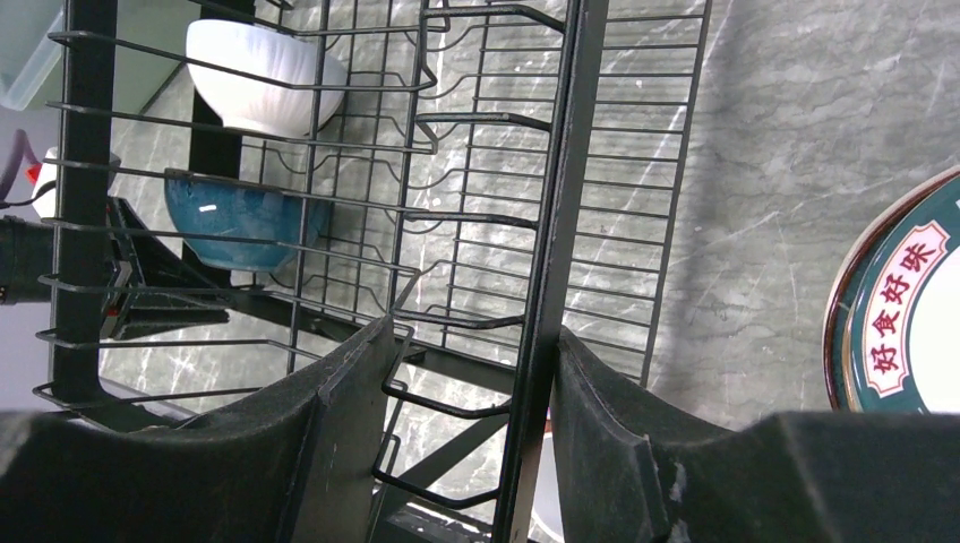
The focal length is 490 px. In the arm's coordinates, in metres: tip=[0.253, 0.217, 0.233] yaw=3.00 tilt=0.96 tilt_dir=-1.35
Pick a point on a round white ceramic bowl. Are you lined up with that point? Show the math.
Round white ceramic bowl: pixel (258, 106)
Going straight down, the gripper lands at: (624, 295)
Offset right in the image ≈ -0.236 m
Offset up in the image ≈ 0.136 m
Image right, in the arm's axes = (cos(yaw), sin(yaw)) = (cos(3.00), sin(3.00)) = (-0.990, 0.141)
Image up, in the arm's axes = (-sin(yaw), cos(yaw)) = (-0.141, -0.990)
Move = offset right × image right + offset up × image up = -0.236 × (-0.990, 0.141) + 0.136 × (-0.141, -0.990) = (0.214, -0.168) m
Target = tip + move = (0.253, 0.217) + (0.214, -0.168) = (0.467, 0.049) m
Distance to move = √(0.214² + (-0.168)²) = 0.272 m
Lined up (within 0.02 m)? 0.272 ≥ 0.02, so no
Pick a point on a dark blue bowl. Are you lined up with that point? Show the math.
Dark blue bowl: pixel (211, 208)
Going straight down, the gripper lands at: (624, 295)
Offset right in the image ≈ -0.263 m
Offset up in the image ≈ 0.062 m
Image right, in the arm's axes = (cos(yaw), sin(yaw)) = (cos(3.00), sin(3.00)) = (-0.990, 0.141)
Image up, in the arm's axes = (-sin(yaw), cos(yaw)) = (-0.141, -0.990)
Move = offset right × image right + offset up × image up = -0.263 × (-0.990, 0.141) + 0.062 × (-0.141, -0.990) = (0.252, -0.098) m
Target = tip + move = (0.253, 0.217) + (0.252, -0.098) = (0.505, 0.119) m
Distance to move = √(0.252² + (-0.098)²) = 0.270 m
Lined up (within 0.02 m)? 0.270 ≥ 0.02, so no
